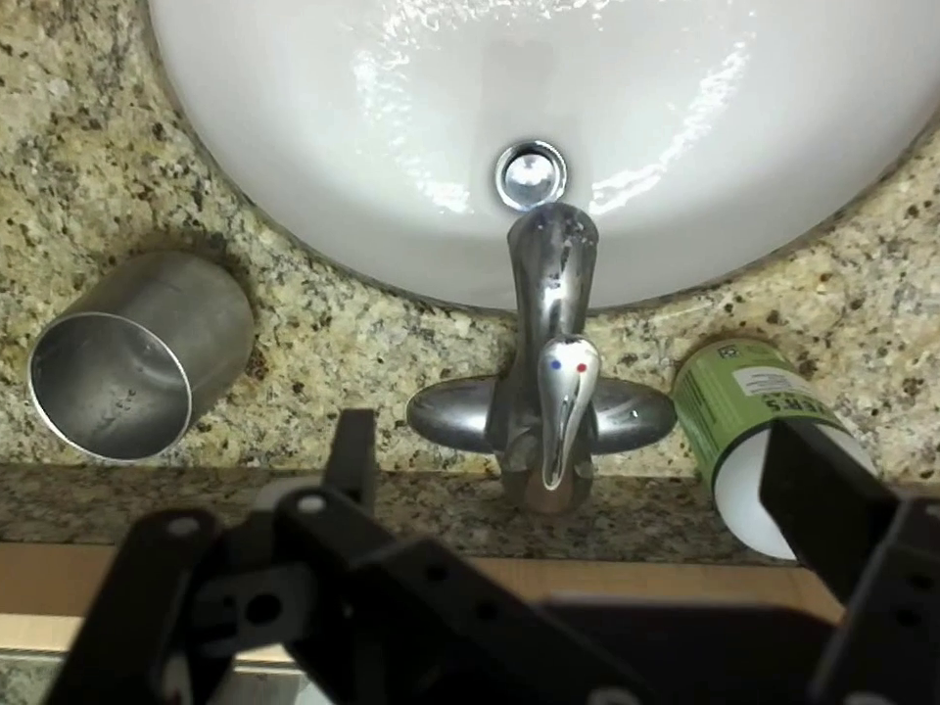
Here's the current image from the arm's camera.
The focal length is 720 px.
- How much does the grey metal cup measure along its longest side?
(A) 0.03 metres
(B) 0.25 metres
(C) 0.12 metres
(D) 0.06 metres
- C
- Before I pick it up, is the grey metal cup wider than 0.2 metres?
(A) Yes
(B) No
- B
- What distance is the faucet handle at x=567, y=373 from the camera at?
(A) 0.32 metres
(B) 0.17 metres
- A
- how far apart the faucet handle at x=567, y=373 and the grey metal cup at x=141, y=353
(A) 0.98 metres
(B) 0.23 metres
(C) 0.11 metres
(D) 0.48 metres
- B
